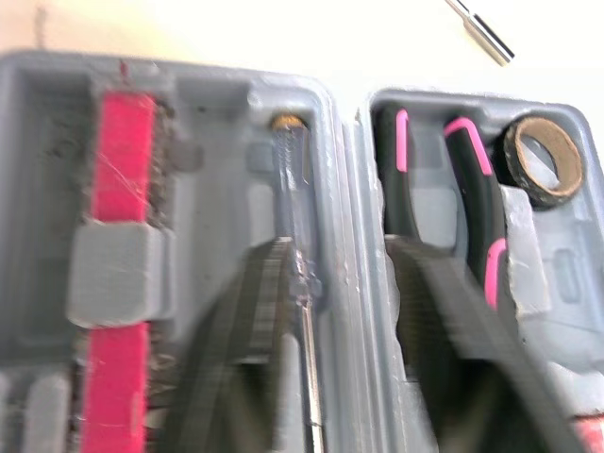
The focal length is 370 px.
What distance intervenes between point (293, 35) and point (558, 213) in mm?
145

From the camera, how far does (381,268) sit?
128mm

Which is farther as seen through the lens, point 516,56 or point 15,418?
point 516,56

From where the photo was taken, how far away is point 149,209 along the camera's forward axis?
119 millimetres

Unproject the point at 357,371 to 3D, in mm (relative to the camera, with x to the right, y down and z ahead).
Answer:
(18, 46, 119)

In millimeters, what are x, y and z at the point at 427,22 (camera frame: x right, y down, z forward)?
(64, -105, 186)

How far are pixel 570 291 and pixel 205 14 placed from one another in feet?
0.656

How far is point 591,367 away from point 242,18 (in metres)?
0.212

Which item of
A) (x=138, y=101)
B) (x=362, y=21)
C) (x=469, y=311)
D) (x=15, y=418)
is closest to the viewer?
(x=469, y=311)

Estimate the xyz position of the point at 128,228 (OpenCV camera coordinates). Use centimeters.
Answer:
(-5.3, 0.0, 11.3)

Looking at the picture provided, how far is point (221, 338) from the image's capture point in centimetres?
6.1

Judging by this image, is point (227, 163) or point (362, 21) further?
point (362, 21)

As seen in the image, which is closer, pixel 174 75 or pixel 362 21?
pixel 174 75

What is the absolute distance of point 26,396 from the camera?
0.337ft

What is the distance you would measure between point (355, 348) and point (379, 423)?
0.024 m

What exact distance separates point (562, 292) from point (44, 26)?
23.9 centimetres

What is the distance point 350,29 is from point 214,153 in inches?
3.69

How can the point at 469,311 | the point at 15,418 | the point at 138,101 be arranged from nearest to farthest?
1. the point at 469,311
2. the point at 15,418
3. the point at 138,101

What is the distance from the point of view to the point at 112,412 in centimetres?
10.2

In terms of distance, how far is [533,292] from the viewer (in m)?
0.150

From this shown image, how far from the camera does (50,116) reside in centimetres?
12.7

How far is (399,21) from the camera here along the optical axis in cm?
18.2

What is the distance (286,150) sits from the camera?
0.137 metres
